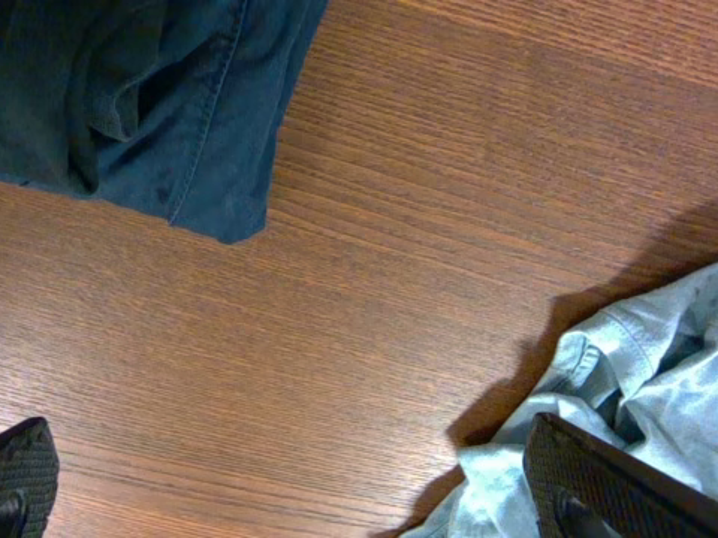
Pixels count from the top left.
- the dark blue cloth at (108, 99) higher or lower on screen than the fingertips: higher
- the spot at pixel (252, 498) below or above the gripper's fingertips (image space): below
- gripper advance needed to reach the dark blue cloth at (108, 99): 9 centimetres
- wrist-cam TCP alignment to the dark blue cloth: left by 6 centimetres and up by 5 centimetres
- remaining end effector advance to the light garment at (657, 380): 12 centimetres
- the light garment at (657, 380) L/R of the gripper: right
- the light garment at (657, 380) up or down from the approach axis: down
